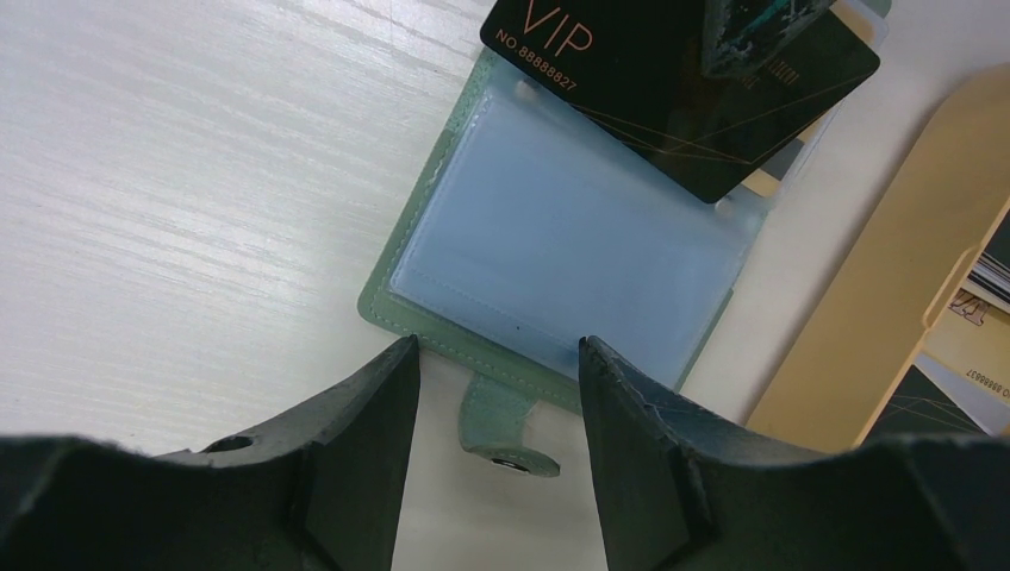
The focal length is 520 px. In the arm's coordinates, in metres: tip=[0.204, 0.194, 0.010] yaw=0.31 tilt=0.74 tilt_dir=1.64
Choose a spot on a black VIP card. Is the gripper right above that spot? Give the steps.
Black VIP card: at (608, 50)
Where the gripper would land: (495, 342)
Error right in the image: about 0.026 m
Error up in the image: about 0.079 m
Image right, in the arm's axes = (cos(yaw), sin(yaw)) = (cos(0.31), sin(0.31)) = (0.952, 0.305)
Image up, in the arm's axes = (-sin(yaw), cos(yaw)) = (-0.305, 0.952)
Move = error right * image right + error up * image up = 0.026 * (0.952, 0.305) + 0.079 * (-0.305, 0.952) = (0.001, 0.083) m
Target = tip + move = (0.204, 0.194) + (0.001, 0.083) = (0.205, 0.277) m
Distance to move = sqrt(0.001^2 + 0.083^2) = 0.083 m
Lined up (within 0.02 m)? 0.083 >= 0.02, so no
